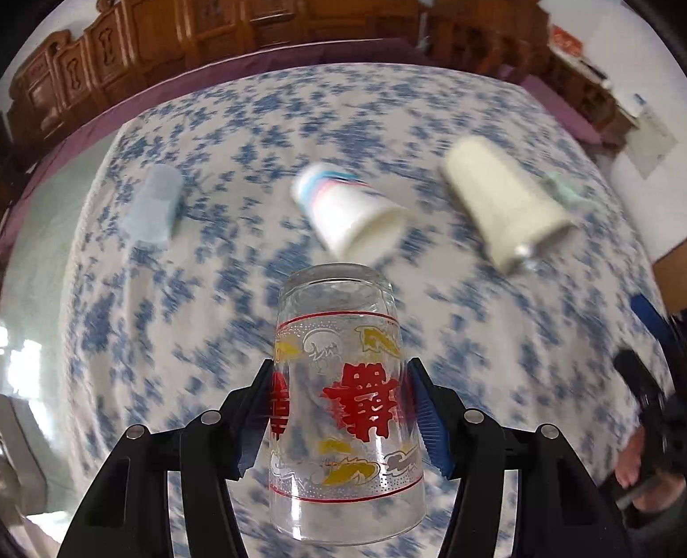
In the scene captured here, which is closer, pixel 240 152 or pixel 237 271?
pixel 237 271

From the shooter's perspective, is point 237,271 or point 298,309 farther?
point 237,271

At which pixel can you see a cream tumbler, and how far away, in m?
(503, 207), 0.199 m

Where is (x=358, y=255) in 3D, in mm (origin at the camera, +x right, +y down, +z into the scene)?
(13, -20, 229)

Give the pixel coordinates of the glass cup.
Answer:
[344, 406]

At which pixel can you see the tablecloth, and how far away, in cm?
(211, 304), 22.2 cm

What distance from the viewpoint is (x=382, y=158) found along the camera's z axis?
0.30m

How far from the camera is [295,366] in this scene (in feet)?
0.32

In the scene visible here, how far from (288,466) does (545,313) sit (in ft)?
0.92

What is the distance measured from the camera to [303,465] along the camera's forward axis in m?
0.08

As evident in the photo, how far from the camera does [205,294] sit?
226 mm

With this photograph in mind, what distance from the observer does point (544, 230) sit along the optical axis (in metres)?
0.17

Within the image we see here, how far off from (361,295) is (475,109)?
0.48 metres

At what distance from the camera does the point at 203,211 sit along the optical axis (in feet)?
0.87

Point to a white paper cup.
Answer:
(348, 211)

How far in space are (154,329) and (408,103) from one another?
0.46m

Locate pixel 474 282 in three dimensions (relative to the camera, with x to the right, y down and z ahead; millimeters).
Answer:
(125, 2, 239)

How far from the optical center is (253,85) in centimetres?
38.9

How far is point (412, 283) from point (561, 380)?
0.639 feet

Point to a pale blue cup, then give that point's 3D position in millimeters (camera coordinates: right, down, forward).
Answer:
(156,207), at (-190, -76, 223)

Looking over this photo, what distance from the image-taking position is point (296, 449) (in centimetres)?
8.0

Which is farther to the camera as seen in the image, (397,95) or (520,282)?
(397,95)
